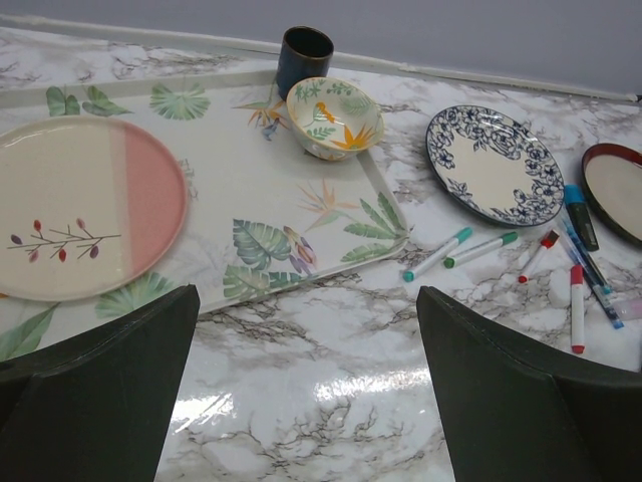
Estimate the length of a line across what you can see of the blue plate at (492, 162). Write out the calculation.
True size ≈ 21.7 cm
Edges: (429, 122), (560, 210)
Size in the image = √((560 − 429)² + (210 − 122)²) = 158 px
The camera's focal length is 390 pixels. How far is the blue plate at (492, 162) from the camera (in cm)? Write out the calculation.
Distance from the camera = focal length × true size ÷ size in the image = 390 × 21.7 ÷ 158 = 53.6 cm
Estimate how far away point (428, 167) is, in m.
0.547
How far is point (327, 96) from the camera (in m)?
0.506
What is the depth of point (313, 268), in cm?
42.3
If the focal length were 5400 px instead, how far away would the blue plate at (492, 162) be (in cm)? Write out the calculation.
Distance from the camera = focal length × true size ÷ size in the image = 5400 × 21.7 ÷ 158 = 741.6 cm
